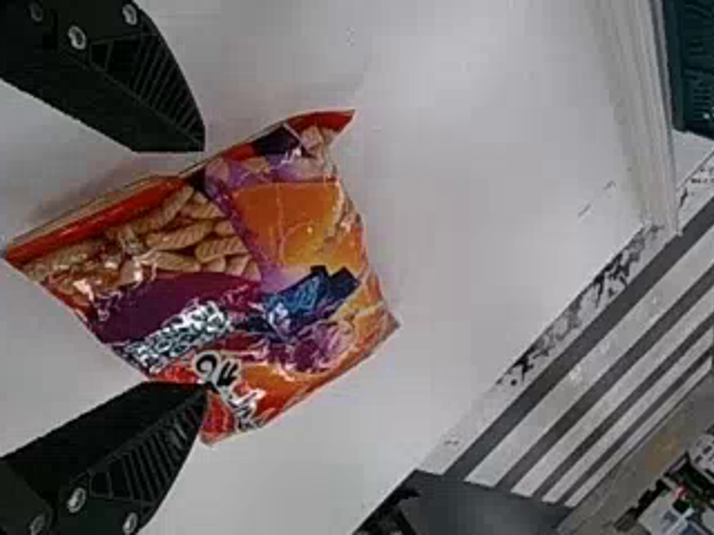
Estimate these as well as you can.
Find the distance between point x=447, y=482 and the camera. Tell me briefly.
286.9 cm, roughly.

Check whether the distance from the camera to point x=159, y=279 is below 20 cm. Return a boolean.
false

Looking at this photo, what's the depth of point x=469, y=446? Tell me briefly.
The camera is 274.0 cm from point x=469, y=446.

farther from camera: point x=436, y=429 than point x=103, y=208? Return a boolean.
true

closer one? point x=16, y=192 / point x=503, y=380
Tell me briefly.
Point x=16, y=192 sits closer.

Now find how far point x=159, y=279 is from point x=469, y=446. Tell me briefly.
It's about 279.6 cm.

